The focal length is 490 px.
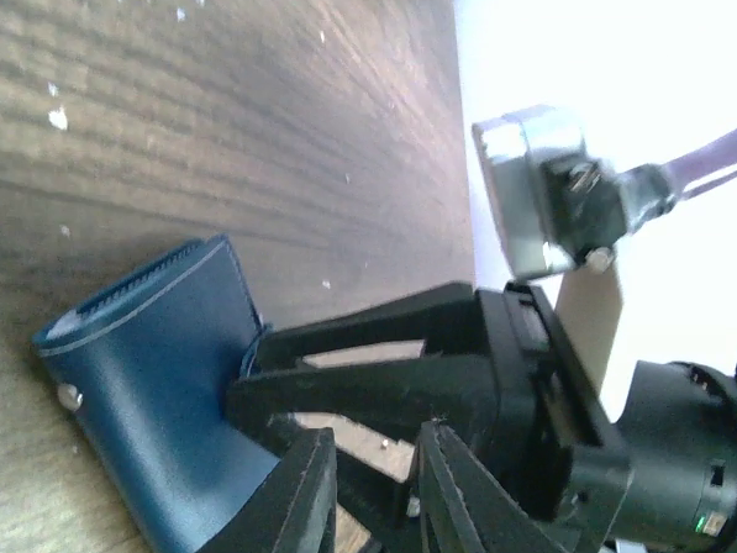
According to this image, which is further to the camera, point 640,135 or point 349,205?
point 640,135

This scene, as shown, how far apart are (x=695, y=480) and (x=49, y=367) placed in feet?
0.55

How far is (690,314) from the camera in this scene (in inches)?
25.49

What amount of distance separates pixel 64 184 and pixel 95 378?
0.05 metres

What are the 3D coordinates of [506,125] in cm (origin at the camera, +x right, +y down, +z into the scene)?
(3.2, -3.6, 11.3)

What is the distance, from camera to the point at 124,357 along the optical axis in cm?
12.5

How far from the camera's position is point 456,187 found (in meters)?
0.63

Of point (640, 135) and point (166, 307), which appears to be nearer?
point (166, 307)

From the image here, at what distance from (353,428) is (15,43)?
0.774 feet

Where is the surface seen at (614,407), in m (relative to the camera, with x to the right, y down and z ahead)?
(0.067, 0.036, 0.129)

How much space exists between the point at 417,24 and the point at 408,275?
294 mm

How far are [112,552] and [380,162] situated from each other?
299mm

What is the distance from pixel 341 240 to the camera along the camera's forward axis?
29.5cm

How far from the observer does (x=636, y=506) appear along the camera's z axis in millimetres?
127

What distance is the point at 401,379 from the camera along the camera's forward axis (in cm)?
12.7

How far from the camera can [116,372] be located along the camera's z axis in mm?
123

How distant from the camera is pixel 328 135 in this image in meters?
0.29

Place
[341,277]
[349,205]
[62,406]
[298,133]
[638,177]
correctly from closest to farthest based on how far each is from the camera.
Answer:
[638,177] < [62,406] < [298,133] < [341,277] < [349,205]

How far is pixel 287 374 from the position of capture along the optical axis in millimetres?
142

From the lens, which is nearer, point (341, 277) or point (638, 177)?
point (638, 177)

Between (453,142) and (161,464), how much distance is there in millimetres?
587

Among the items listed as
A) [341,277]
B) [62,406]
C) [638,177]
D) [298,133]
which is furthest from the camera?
[341,277]

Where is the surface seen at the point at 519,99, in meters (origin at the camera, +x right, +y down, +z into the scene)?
(0.234, -0.275, 0.746)
